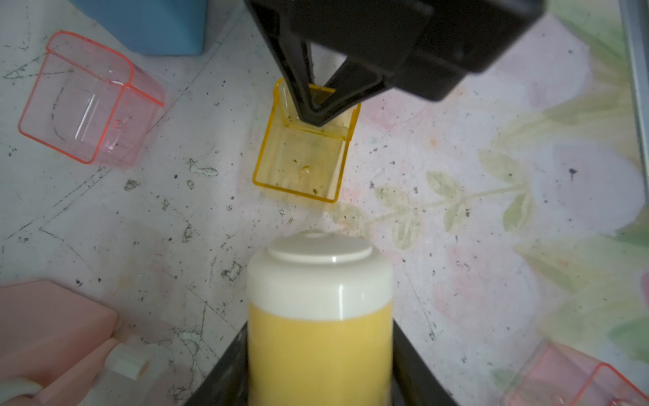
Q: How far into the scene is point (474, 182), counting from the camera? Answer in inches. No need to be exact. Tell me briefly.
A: It's roughly 6 inches from the lens.
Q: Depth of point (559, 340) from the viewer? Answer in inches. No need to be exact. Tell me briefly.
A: About 5 inches from the camera.
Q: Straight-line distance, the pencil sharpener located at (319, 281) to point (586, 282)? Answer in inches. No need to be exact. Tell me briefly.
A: Somewhere around 7 inches.
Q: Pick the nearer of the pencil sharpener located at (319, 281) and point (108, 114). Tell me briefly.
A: The pencil sharpener located at (319, 281) sits closer.
